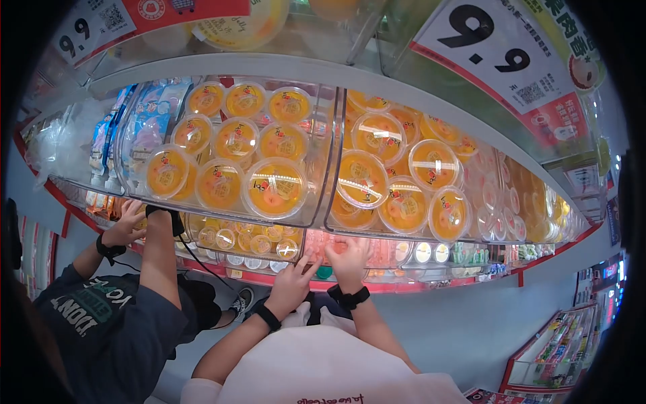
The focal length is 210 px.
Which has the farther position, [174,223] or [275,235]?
[275,235]

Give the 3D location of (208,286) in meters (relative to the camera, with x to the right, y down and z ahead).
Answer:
(-0.505, 0.380, 0.775)

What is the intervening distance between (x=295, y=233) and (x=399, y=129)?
12.62 inches

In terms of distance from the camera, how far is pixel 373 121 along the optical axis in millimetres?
244

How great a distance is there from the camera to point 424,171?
24.3 centimetres

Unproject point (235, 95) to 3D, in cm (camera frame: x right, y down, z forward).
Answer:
(-13.6, -17.1, 27.8)

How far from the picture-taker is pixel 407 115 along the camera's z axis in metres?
0.275

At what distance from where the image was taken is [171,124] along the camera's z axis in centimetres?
27.1

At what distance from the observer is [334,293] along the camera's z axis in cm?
41.9

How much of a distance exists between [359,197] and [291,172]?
0.274ft

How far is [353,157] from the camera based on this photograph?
235mm

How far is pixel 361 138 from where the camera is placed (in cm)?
24.9

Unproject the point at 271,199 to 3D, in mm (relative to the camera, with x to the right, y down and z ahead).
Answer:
(-55, -3, 225)

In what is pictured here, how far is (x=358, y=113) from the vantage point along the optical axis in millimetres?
246

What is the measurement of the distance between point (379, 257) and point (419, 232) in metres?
0.270

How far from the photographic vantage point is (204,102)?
26.7 cm

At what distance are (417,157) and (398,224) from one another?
9.4cm

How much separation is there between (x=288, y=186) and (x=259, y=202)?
0.038 metres

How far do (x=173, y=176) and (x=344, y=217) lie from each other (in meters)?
0.225
